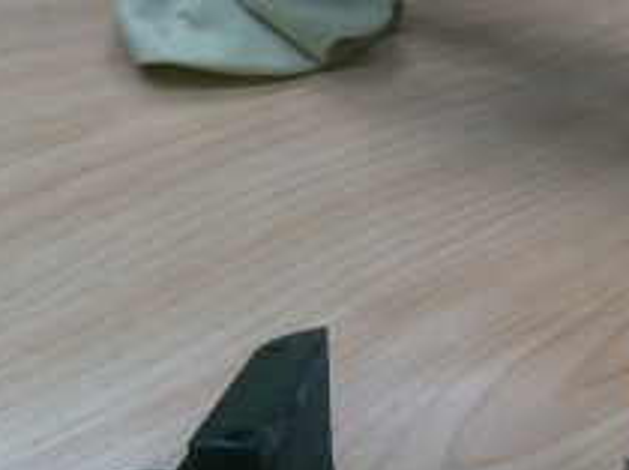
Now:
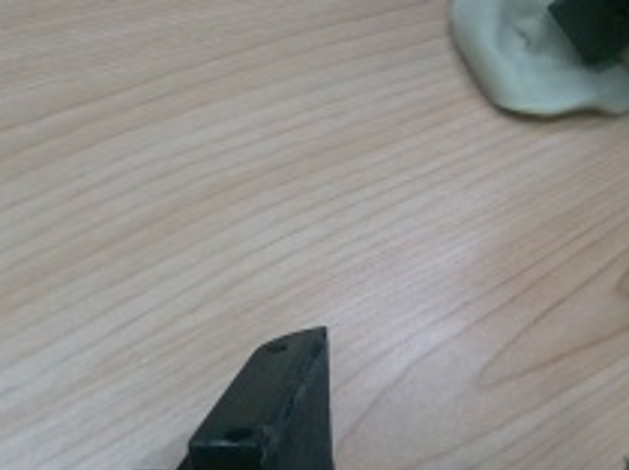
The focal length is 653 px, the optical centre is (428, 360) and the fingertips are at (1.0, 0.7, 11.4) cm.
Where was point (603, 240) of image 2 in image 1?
out of view
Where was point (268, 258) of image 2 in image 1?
[381, 268]
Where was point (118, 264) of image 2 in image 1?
[249, 271]
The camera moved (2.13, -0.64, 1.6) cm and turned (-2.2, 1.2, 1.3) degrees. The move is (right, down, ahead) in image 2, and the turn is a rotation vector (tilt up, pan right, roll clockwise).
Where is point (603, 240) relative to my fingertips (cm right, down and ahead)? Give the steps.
Same point in image 1: out of view, so can't triangulate
Depth by eye ≈ 17.6 cm
Right of the camera = (x - centre x) × depth / focal length = (603 - 428) × 17.6 / 653 = 4.7 cm
Down from the camera = (y - centre y) × depth / focal length = (240 - 360) × 17.6 / 653 = -3.2 cm
Offset = (right, down, depth) - fingertips = (4.7, -3.2, 17.6) - (1.0, 0.7, 11.4) = (3.7, -3.9, 6.2) cm
Between the fingers? no
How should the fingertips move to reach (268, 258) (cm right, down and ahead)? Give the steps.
Same point in image 1: (381, 268)
Lens distortion: small
Without the rotation = (381, 268) rotated by (2.2, -1.2, -1.3) degrees = (365, 243)
Disparity in x = 365 - 268 = 97 px
Pixels from centre = 365 - 428 = -63 px
Depth = (focal length × move right - pixels from centre × move ahead) / disparity = (653 × 2.13 - (-63) × 1.6) / 97 = (1390.89 - (-100.8)) / 97 = 1491.69 / 97 = 15.4 cm
Right of the camera = (x - centre x) × depth / focal length = (268 - 428) × 15.4 / 653 = -3.8 cm
Down from the camera = (y - centre y) × depth / focal length = (258 - 360) × 15.4 / 653 = -2.4 cm
Offset = (right, down, depth) - fingertips = (-3.8, -2.4, 15.4) - (1.0, 0.7, 11.4) = (-4.8, -3.1, 4.0) cm
Between the fingers? no
